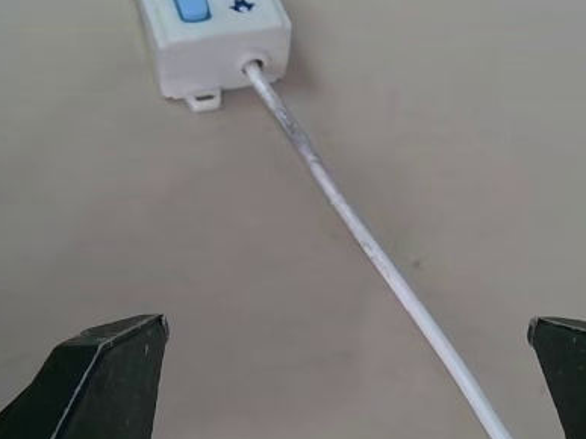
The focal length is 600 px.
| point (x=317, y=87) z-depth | 0.31 m |
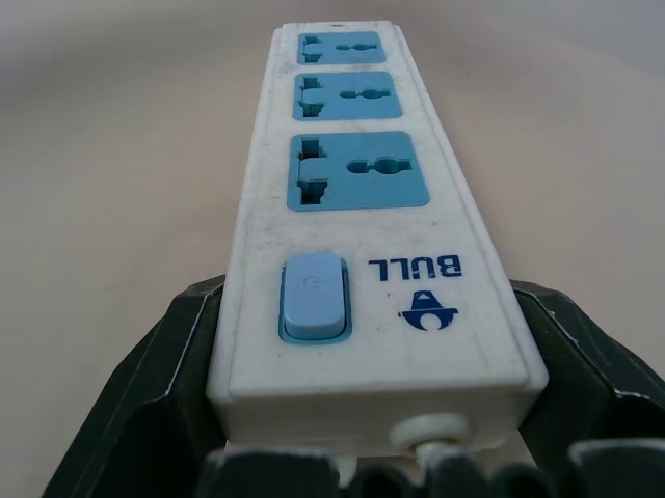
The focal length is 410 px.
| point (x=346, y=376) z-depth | 0.06 m |
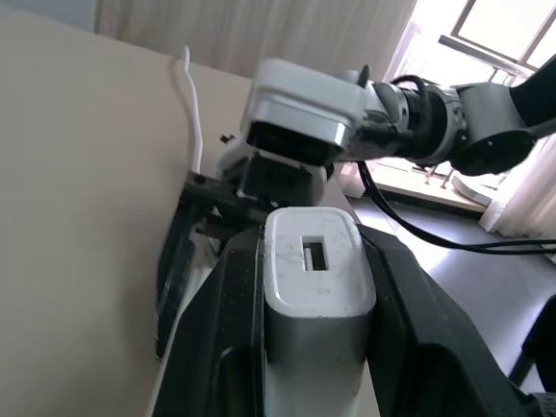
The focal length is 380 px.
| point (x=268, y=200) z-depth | 0.18 m |
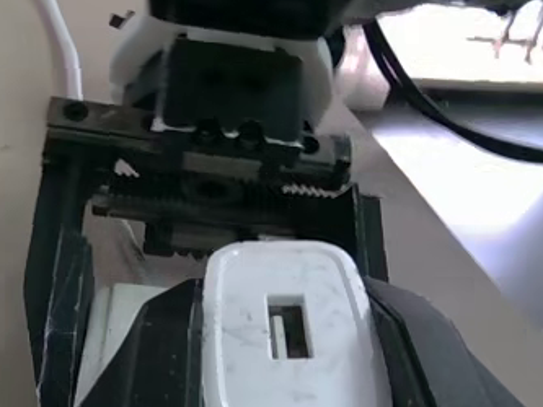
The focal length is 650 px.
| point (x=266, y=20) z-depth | 0.14 m |
